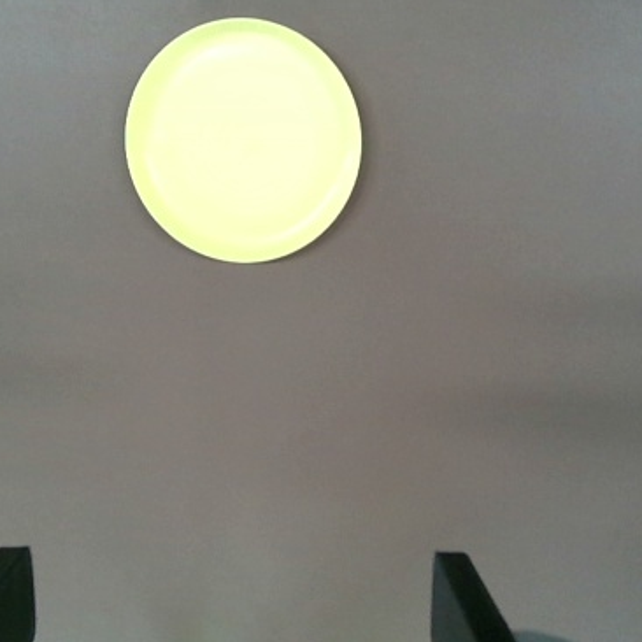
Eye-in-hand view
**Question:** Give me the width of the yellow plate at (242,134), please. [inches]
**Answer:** Roughly 7.3 inches

